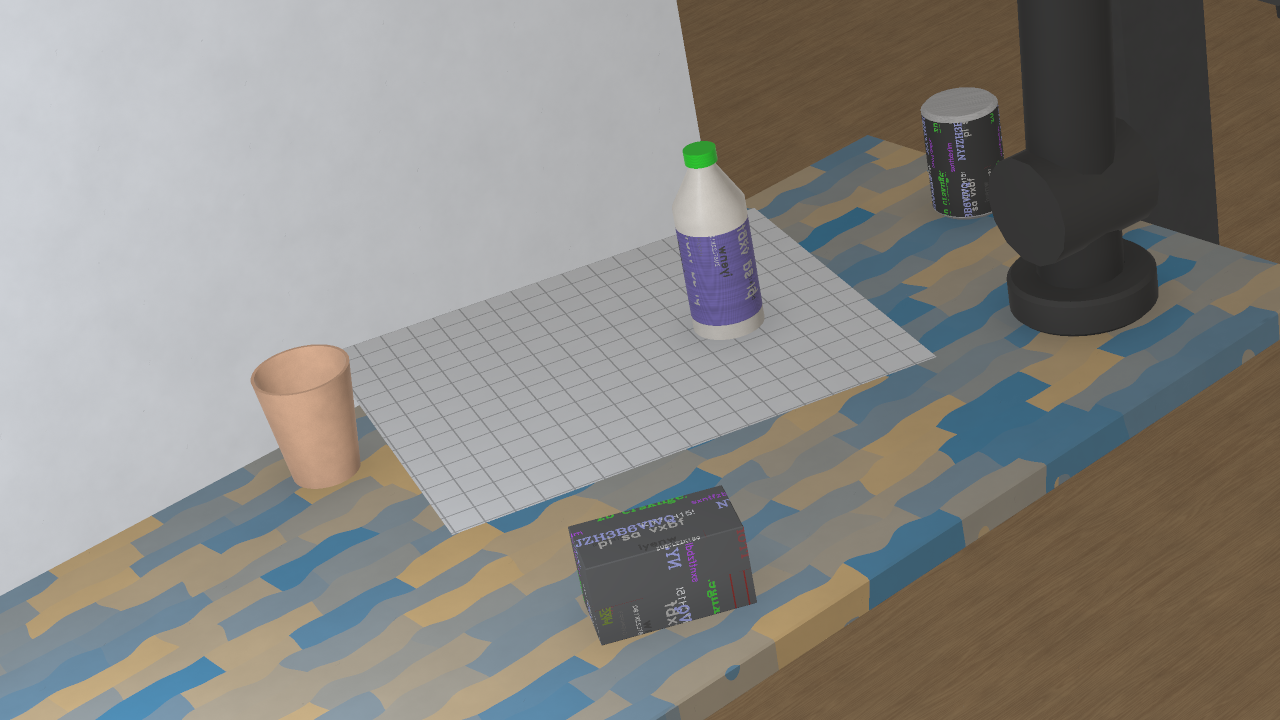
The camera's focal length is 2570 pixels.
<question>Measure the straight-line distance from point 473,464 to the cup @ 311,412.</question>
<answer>The distance from point 473,464 to the cup @ 311,412 is 15cm.</answer>
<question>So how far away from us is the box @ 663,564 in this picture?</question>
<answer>From the lens, the box @ 663,564 is about 195cm away.</answer>
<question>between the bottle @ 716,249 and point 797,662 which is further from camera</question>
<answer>Comparing point 797,662 and the bottle @ 716,249, the more distant object is point 797,662.</answer>
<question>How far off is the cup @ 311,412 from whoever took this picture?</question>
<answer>The distance between the lens and the cup @ 311,412 is 220cm.</answer>
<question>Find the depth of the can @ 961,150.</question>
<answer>From the viewpoint of this photo, the can @ 961,150 is 245cm away.</answer>
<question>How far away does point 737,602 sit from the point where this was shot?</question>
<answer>From the lens, point 737,602 is about 198cm away.</answer>
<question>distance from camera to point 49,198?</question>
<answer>Looking through the camera, point 49,198 is about 245cm away.</answer>
